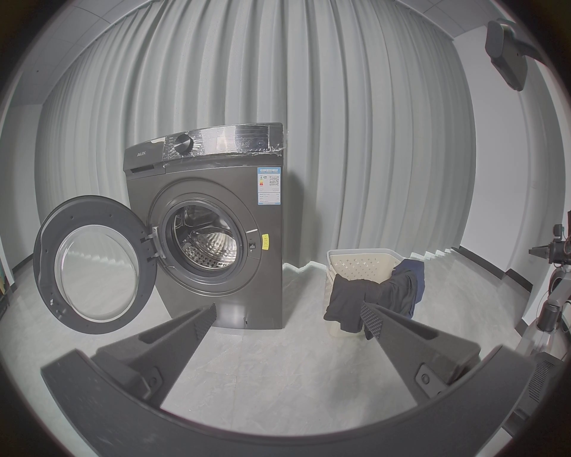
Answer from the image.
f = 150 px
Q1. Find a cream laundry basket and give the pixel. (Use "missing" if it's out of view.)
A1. (x=357, y=265)

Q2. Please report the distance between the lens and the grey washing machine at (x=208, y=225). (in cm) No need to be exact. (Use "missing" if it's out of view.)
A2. 80 centimeters

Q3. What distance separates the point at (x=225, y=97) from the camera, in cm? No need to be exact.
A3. 78 centimeters

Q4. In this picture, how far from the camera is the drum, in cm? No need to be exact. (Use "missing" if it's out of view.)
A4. 81 centimeters

